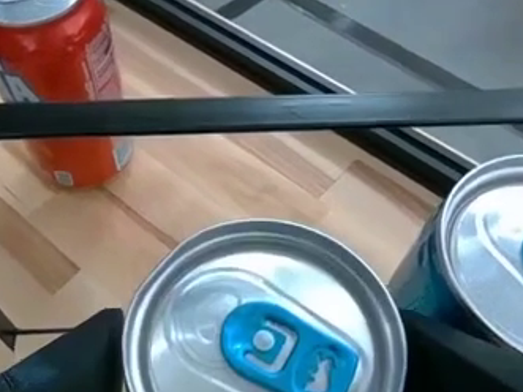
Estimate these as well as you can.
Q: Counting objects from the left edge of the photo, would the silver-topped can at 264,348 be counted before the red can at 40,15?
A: no
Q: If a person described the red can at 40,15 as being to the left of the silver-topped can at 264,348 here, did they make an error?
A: no
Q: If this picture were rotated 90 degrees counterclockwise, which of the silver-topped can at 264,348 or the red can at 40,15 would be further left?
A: the red can
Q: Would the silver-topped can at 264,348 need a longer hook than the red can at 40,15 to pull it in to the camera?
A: no
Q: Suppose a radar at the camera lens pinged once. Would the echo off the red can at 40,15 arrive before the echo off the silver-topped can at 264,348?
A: no
